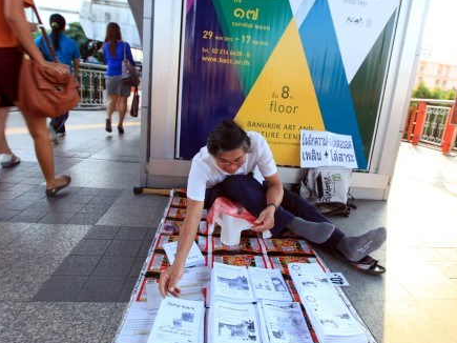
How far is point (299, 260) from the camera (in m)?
2.092
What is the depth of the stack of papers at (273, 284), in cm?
174.2
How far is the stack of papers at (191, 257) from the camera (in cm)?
196.9
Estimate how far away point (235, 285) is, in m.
1.676
